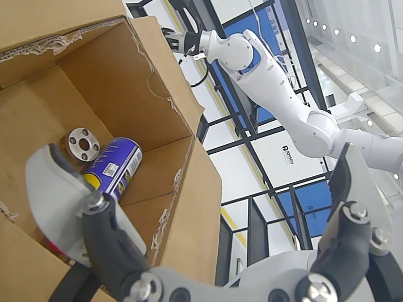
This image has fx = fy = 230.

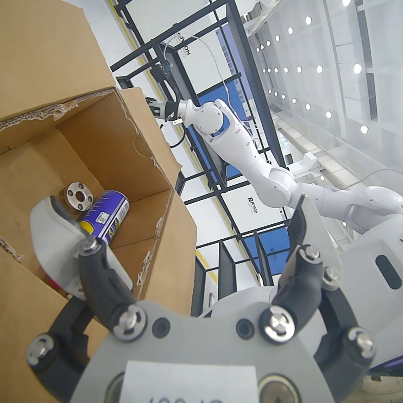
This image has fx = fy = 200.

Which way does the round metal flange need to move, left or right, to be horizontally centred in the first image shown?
Right.

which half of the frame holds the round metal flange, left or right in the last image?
Left.

